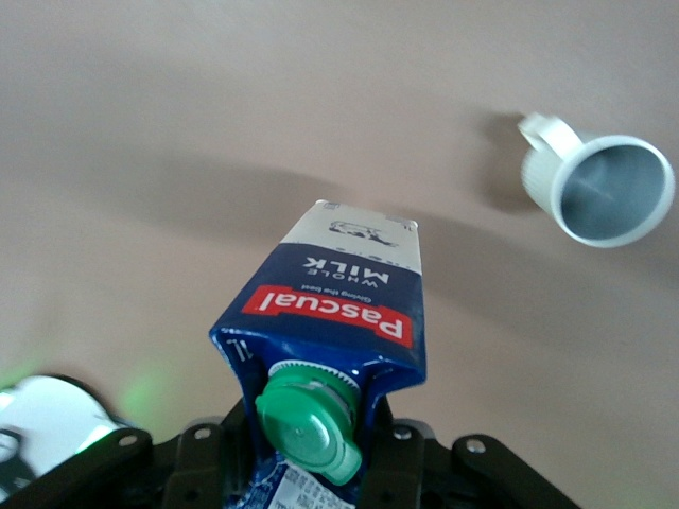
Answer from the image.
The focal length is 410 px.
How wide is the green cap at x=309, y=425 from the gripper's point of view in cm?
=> Approx. 2.8 cm.
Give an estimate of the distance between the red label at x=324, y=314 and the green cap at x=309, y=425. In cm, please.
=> Approx. 3.1 cm.
